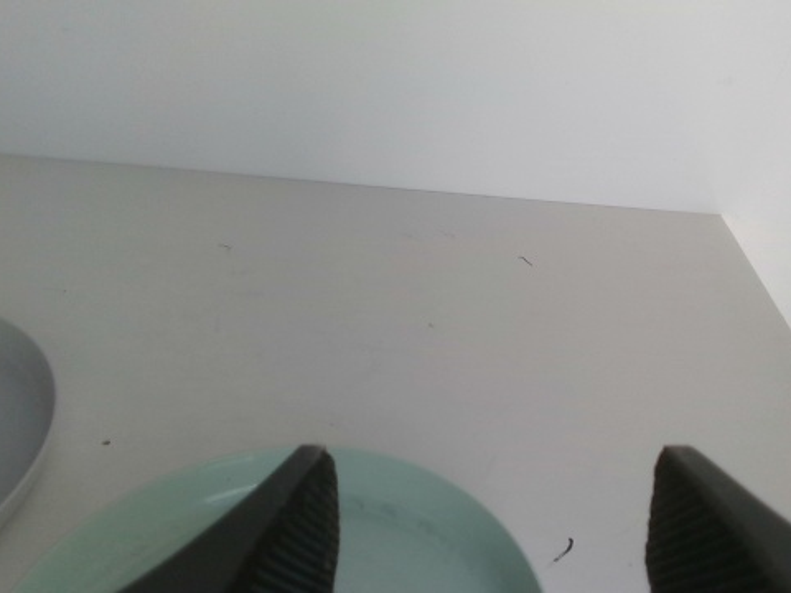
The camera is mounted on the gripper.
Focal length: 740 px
To center the gripper's aim on the mint green bowl seen at x=394, y=527, which vertical direction in the camera picture?
(A) up
(B) down
Answer: B
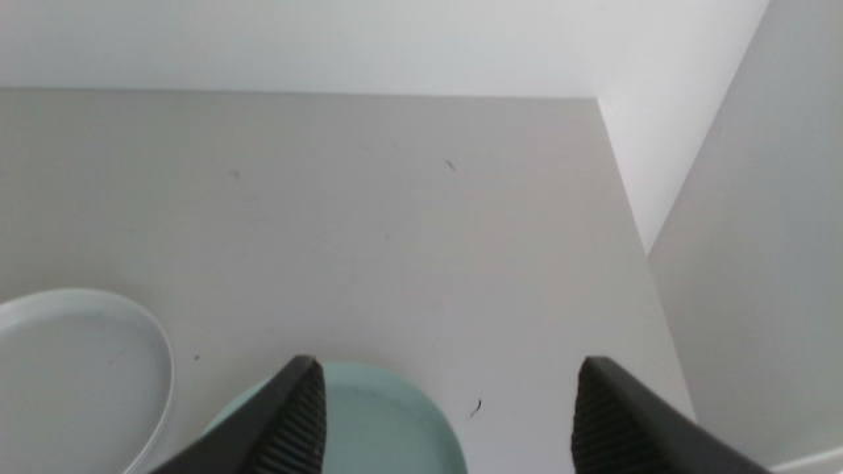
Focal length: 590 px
To center the gripper's aim on the mint green bowl seen at x=356, y=421, which vertical direction in the camera picture?
(A) up
(B) down
Answer: B
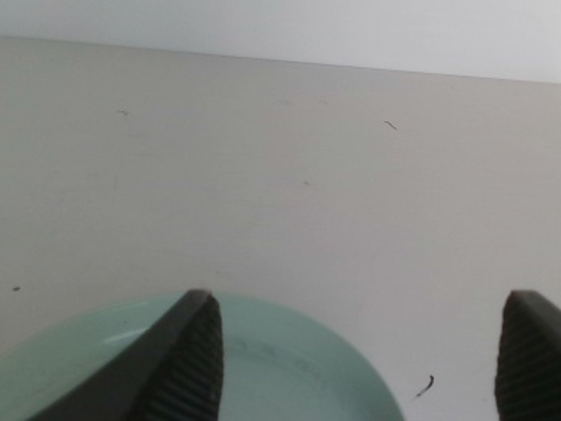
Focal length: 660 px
To center the gripper's aim on the mint green bowl seen at x=273, y=370, which vertical direction in the camera picture?
(A) up
(B) down
Answer: B
